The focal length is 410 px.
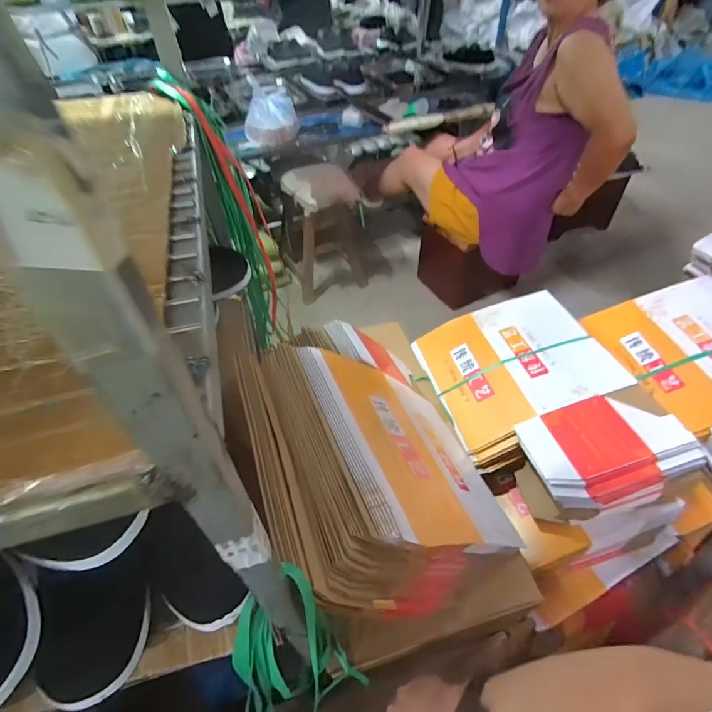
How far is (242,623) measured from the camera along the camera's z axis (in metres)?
0.335

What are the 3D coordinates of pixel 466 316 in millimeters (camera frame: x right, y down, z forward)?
(246, -89, 916)

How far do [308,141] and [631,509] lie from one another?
61.34 inches

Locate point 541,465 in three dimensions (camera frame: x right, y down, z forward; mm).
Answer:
(295, 174, 656)

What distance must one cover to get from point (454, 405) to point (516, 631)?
412 mm

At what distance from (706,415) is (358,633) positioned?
0.746 meters

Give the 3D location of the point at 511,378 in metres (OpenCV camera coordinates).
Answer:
(0.294, 0.042, 0.776)

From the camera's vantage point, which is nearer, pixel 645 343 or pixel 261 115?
pixel 645 343

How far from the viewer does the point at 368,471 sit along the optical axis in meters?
0.428

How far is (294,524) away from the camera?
36.2 centimetres

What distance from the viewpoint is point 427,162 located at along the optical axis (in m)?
1.616

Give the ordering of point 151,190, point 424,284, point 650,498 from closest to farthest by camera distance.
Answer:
point 151,190
point 650,498
point 424,284

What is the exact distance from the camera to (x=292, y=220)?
5.908 feet

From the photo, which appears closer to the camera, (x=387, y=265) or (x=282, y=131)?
(x=282, y=131)

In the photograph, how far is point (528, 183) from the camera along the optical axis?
1404mm

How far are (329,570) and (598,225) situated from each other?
8.617 ft

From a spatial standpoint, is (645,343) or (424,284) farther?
(424,284)

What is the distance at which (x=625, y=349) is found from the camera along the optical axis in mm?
860

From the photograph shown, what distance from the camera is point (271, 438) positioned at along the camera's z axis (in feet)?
1.408

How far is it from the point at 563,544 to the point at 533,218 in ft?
3.976

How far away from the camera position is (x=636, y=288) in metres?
1.695

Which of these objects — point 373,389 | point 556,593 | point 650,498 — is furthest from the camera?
point 556,593

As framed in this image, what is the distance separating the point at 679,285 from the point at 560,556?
0.639 meters
